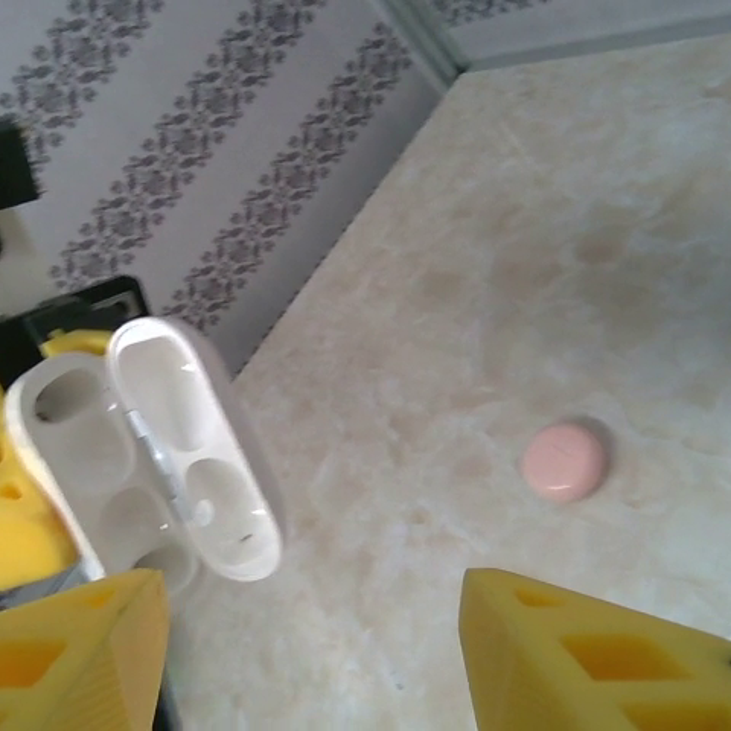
- Work out how far the gripper fingertips are from the pink case at (x=568, y=462). Report lengths in cm. Roughly is fine.
= 30
